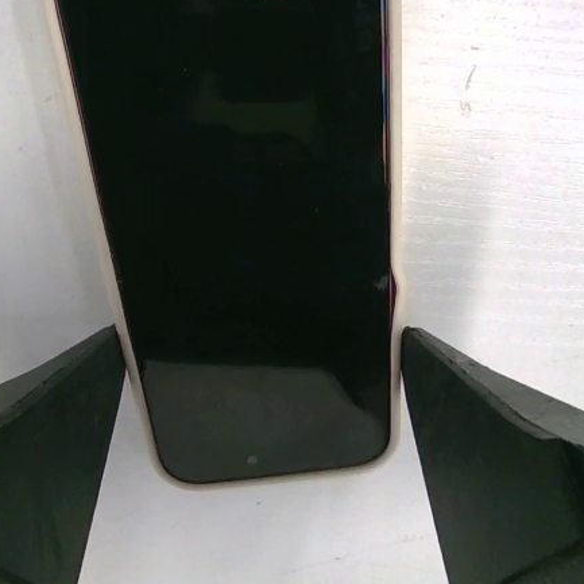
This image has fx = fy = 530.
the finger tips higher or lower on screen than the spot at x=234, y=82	lower
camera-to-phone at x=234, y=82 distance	0.12 m
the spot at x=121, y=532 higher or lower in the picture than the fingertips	lower
